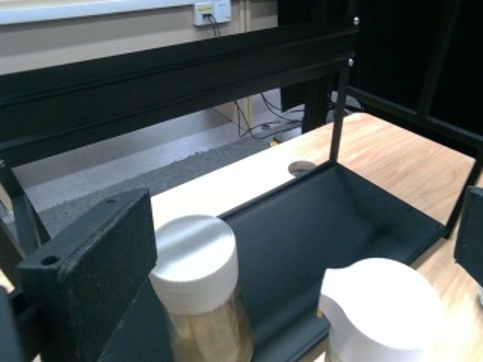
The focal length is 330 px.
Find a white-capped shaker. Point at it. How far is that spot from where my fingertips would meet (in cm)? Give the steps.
Where the fingertips would meet: pixel (296, 203), depth: about 11.4 cm
White-capped shaker: pixel (381, 305), depth: about 18.1 cm
Forward = object depth - fingertip depth = 18.1 - 11.4 = 6.7 cm
Right of the fingertips: about 5.2 cm
Down from the fingertips: about 6.1 cm
Straight-line distance = sqrt(forward^2 + right^2 + down^2) = sqrt(6.7^2 + 5.2^2 + 6.1^2) = 10.4 cm
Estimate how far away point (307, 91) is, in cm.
160.0
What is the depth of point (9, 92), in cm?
22.3
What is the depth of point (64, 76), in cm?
23.7
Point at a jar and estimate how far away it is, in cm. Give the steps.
Pixel: (193, 273)
Edge pixels: (159, 298), (236, 285)
Span in pixels = sqrt((236 - 159)^2 + (298 - 285)^2) = 78 px
Real span: about 4.8 cm
Depth = focal length * real span / span in pixels = 330 * 4.8 / 78 = 20.3 cm
